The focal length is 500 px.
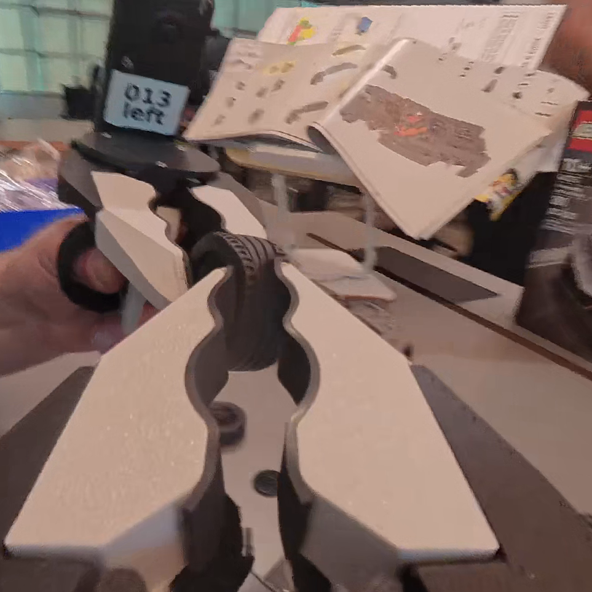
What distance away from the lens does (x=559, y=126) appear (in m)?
0.602

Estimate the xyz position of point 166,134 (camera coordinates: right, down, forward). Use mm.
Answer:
(-76, -91, 279)

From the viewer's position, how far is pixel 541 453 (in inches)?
16.22

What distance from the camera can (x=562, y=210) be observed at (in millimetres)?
589

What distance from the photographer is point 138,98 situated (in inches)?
10.12

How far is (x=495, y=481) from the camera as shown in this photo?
0.074 m

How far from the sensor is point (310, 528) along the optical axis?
0.070 m

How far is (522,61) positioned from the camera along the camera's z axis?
2.115 ft

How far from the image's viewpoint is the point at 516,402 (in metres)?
0.480

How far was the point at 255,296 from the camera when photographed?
0.140 meters
